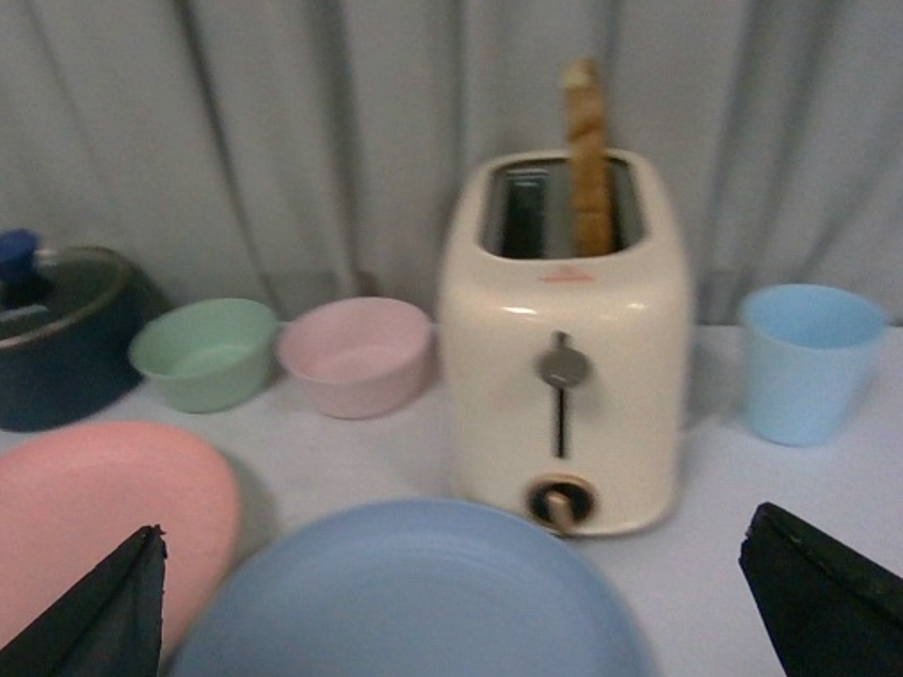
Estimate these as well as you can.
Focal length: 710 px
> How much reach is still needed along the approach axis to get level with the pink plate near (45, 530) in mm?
around 280 mm
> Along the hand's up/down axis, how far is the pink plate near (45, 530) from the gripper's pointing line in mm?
261 mm down
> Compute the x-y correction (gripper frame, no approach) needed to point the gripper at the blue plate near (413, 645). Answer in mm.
15 mm right, 238 mm down
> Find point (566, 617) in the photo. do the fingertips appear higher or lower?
higher
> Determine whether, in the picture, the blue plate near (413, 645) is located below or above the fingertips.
below
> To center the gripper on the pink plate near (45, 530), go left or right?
left
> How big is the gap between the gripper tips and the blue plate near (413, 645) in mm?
around 293 mm
